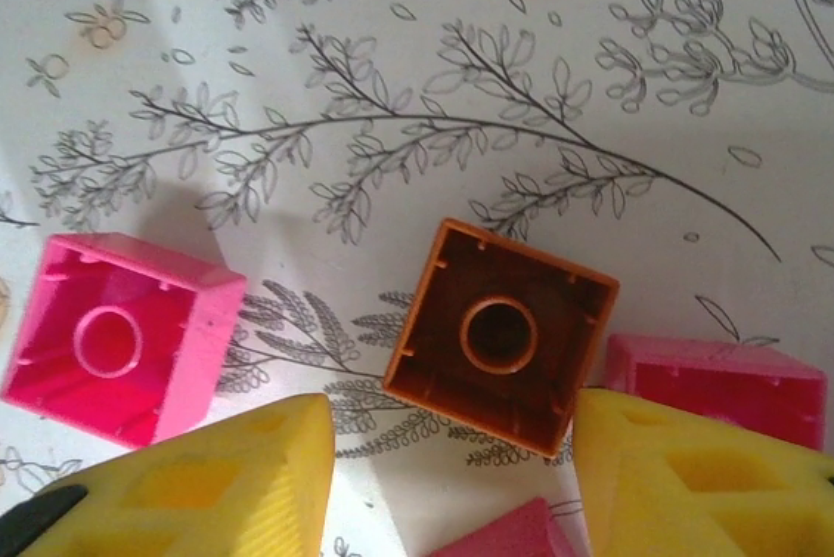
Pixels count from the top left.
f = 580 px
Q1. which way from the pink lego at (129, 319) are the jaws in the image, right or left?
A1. right

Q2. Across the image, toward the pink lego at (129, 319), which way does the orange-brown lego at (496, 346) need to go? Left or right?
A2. left

